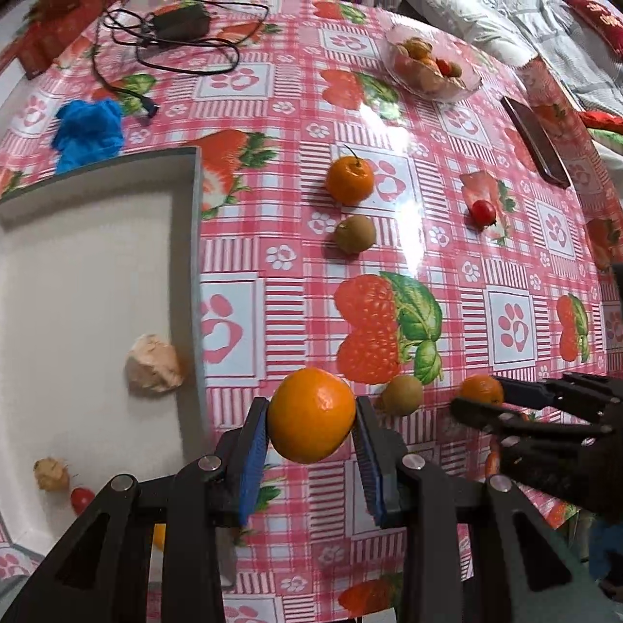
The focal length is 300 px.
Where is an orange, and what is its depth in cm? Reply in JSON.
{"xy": [310, 419], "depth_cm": 9.9}
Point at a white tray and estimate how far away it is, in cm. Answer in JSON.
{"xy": [89, 261], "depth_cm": 16.7}
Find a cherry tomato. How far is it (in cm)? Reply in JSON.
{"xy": [83, 496], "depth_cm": 13.3}
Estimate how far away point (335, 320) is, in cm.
19.5
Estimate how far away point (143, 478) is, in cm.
15.8
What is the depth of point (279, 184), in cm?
19.9
